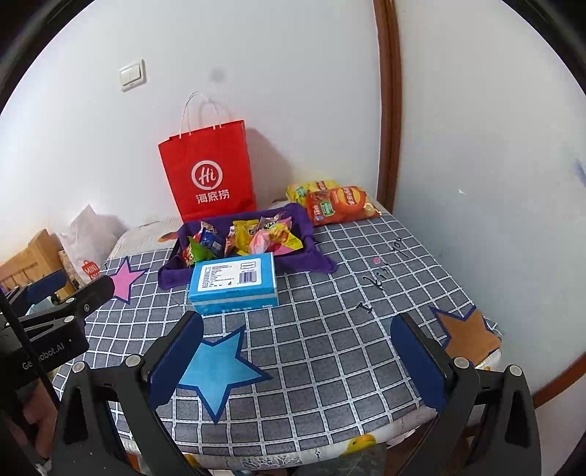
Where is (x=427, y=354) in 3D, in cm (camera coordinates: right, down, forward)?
(5.2, 4.2, 7.2)

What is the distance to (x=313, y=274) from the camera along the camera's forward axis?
451mm

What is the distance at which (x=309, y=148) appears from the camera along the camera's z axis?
668 millimetres

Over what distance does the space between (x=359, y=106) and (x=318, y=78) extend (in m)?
0.17

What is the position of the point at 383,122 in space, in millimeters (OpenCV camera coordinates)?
(293, -432, 643)

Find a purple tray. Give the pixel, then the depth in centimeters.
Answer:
(318, 256), 44.9 centimeters

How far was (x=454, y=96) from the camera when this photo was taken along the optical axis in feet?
1.16

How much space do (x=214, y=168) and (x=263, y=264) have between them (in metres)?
0.31

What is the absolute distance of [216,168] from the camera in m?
0.53

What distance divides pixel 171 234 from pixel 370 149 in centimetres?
71.5

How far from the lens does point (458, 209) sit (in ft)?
1.55

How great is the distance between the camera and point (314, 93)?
22.14 inches

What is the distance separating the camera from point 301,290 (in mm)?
419

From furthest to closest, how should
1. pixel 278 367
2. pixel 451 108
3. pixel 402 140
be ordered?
1. pixel 402 140
2. pixel 451 108
3. pixel 278 367

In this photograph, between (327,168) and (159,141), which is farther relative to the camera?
(327,168)

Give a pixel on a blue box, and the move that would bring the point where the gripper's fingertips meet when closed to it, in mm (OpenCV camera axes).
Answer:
(232,283), offset (-110, 22, 234)

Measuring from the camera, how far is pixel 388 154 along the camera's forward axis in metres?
0.70

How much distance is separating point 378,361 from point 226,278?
0.919ft

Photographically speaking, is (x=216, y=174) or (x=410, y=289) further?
(x=216, y=174)

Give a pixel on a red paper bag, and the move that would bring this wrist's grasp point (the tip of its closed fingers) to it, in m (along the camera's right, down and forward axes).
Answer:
[209, 175], offset (-0.230, -0.226, 0.404)
